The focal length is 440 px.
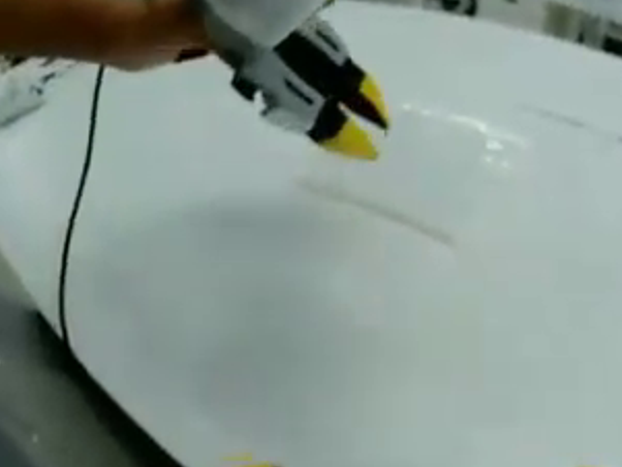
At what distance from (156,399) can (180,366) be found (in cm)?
2.7

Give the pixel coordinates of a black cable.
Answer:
[71,222]

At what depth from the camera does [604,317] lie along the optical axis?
0.245m

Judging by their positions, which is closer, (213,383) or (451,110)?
(213,383)

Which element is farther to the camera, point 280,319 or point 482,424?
point 280,319

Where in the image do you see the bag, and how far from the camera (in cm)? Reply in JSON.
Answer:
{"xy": [480, 141], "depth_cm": 45.1}

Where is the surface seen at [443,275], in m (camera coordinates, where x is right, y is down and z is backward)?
(0.092, 0.030, -0.294)

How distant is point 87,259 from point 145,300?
0.090 metres

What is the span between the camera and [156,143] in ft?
1.656

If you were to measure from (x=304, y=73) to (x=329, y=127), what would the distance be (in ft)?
0.142

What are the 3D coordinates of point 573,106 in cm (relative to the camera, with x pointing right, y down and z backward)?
(37.8, -19.9, -54.6)

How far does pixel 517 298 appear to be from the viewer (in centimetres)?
26.9

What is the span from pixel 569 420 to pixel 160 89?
0.710m

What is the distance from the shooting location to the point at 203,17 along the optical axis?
0.746ft

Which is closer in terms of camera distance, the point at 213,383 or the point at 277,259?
the point at 213,383

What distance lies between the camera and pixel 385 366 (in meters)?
0.240

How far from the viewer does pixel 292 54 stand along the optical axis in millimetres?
286

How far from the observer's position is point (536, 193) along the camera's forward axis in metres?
0.366

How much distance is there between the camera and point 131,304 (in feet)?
0.981
